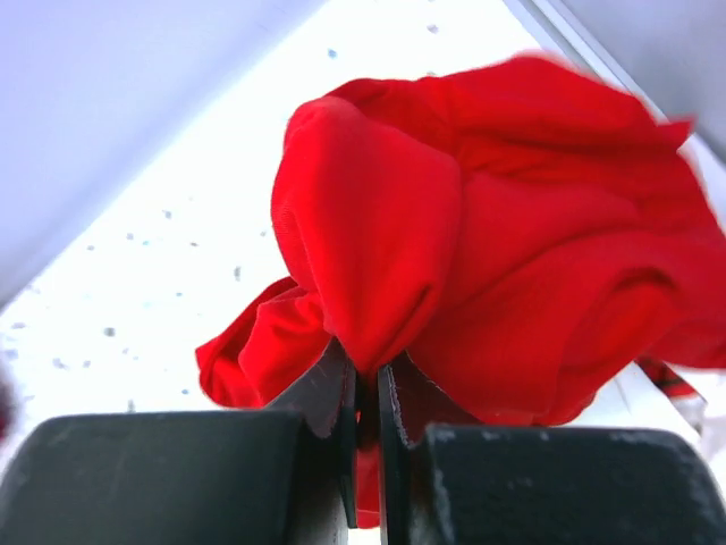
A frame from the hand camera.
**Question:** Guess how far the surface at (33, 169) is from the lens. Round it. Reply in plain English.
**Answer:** Its depth is about 0.53 meters.

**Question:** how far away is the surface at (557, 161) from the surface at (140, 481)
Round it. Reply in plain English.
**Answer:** It's about 0.19 meters.

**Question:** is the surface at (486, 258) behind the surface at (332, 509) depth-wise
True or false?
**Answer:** true

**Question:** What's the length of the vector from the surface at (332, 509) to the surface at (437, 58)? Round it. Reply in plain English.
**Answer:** Approximately 0.48 meters.

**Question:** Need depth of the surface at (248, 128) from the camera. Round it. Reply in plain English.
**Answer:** Its depth is about 0.54 meters.

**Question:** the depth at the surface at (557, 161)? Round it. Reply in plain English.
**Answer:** The depth is 0.18 meters.

